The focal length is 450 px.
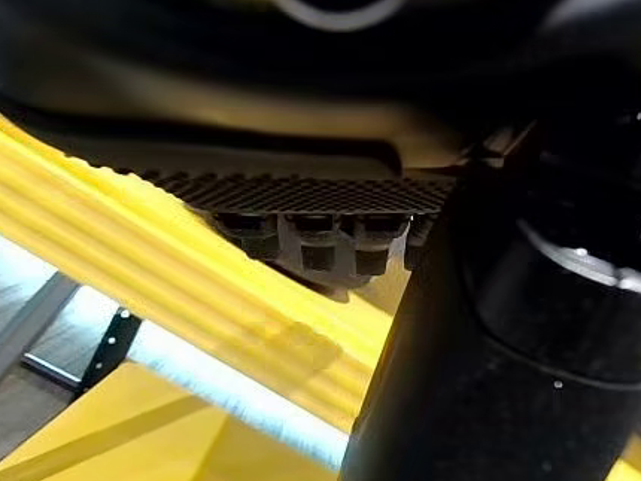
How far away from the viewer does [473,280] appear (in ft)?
0.213

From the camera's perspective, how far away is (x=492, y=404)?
65mm

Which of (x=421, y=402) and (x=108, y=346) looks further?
(x=108, y=346)

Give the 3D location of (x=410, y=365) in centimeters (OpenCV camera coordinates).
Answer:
(1.5, 2.1, 7.4)

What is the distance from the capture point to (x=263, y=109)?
0.065 meters

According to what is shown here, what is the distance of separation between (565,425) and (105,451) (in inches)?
24.34

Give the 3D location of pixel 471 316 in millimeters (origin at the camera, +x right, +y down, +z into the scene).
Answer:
(23, 11, 65)

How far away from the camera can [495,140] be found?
6.6 cm

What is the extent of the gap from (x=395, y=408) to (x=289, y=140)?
4.8 centimetres

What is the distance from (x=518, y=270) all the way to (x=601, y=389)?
2.2cm

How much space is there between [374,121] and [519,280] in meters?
0.030

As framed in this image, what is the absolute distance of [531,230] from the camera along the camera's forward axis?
0.059 meters

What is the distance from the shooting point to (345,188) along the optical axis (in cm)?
7.9

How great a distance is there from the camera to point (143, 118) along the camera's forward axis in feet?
0.220

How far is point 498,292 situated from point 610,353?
17mm

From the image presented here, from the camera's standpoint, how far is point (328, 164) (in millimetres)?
72

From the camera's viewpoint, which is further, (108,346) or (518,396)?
(108,346)

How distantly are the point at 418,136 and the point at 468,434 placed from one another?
0.152 ft

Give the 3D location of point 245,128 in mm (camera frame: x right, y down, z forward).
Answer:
(-10, -16, 68)

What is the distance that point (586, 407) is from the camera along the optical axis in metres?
0.061
